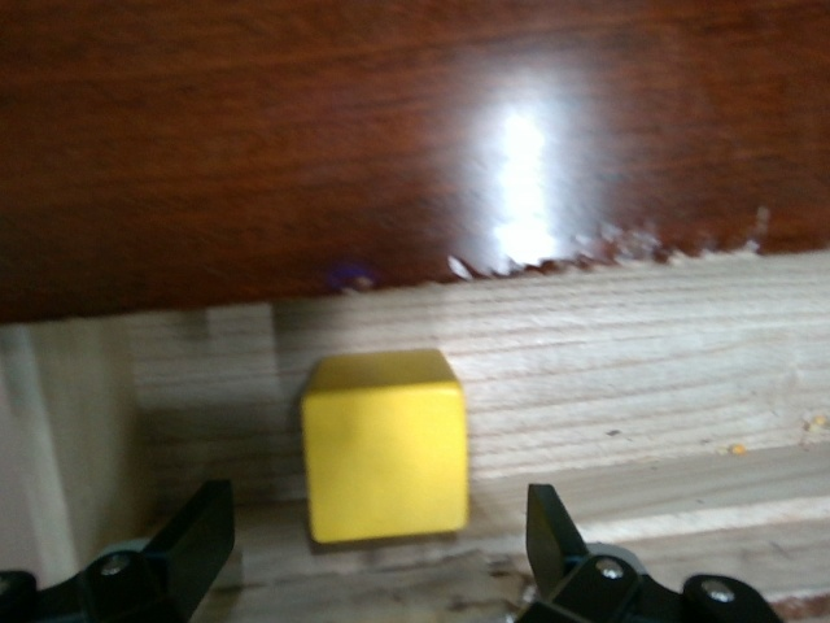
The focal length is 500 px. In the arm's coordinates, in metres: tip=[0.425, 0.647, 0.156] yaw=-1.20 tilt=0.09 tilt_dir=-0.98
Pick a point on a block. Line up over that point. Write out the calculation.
Block: at (385, 445)
Going straight down, the gripper lands at: (385, 496)
Error right in the image ≈ 0.000 m
Error up in the image ≈ 0.017 m
Image right, in the arm's axes = (cos(yaw), sin(yaw)) = (cos(-1.20), sin(-1.20)) = (0.362, -0.932)
Image up, in the arm's axes = (-sin(yaw), cos(yaw)) = (0.932, 0.362)
Move = error right × image right + error up × image up = 0.000 × (0.362, -0.932) + 0.017 × (0.932, 0.362) = (0.016, 0.006) m
Goal = tip + move = (0.425, 0.647) + (0.016, 0.006) = (0.441, 0.653) m
Length of the move = √(0.016² + 0.006²) = 0.017 m
Lined up already (within 0.02 m)? 0.017 < 0.02, so yes
